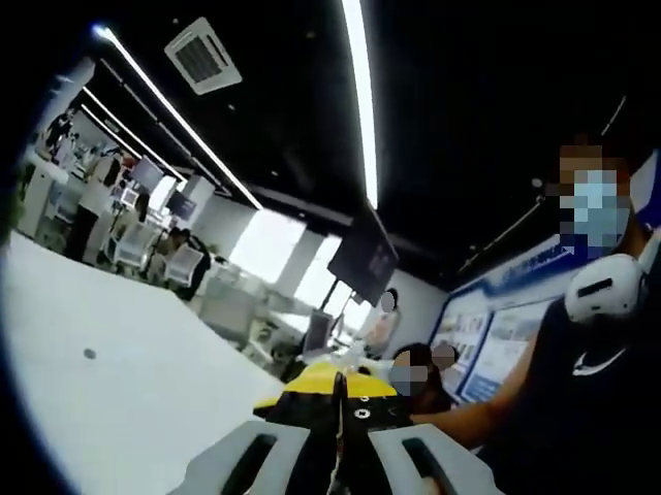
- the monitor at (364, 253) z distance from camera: 102.0 cm
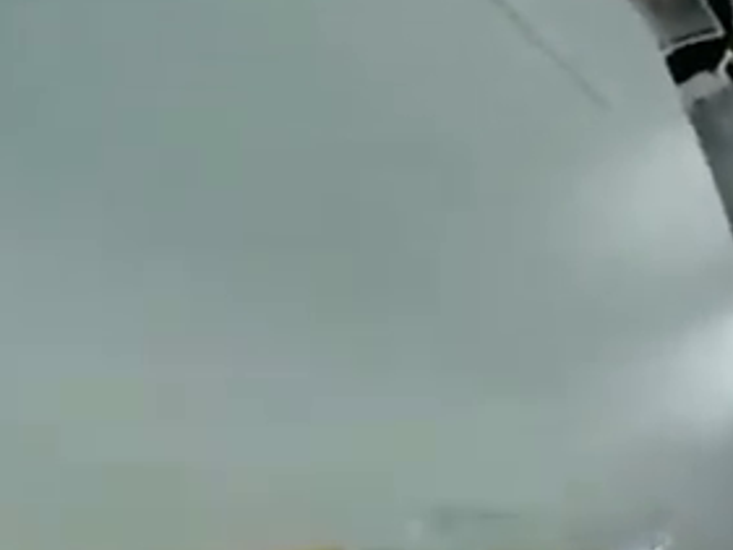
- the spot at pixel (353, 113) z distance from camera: 20.7 cm
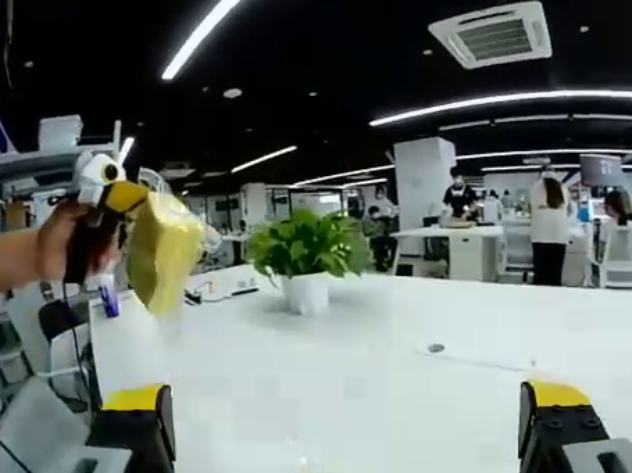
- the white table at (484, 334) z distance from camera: 56.1 cm
